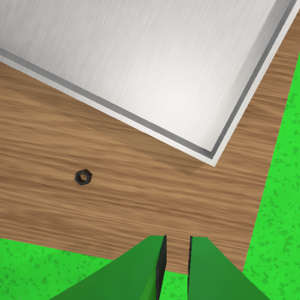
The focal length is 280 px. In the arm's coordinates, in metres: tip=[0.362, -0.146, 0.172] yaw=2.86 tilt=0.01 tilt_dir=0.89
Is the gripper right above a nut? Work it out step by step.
Nut: at (80, 179)
Going straight down, the gripper lands at: (188, 179)
Error right in the image ≈ -0.101 m
Error up in the image ≈ -0.001 m
Image right, in the arm's axes = (cos(yaw), sin(yaw)) = (cos(2.86), sin(2.86)) = (-0.961, 0.278)
Image up, in the arm's axes = (-sin(yaw), cos(yaw)) = (-0.278, -0.961)
Move = error right × image right + error up × image up = -0.101 × (-0.961, 0.278) + (-0.001) × (-0.278, -0.961) = (0.097, -0.027) m
Target = tip + move = (0.362, -0.146) + (0.097, -0.027) = (0.459, -0.173) m
Length of the move = √(0.097² + (-0.027)²) = 0.101 m
Lined up (within 0.02 m)? 0.101 ≥ 0.02, so no
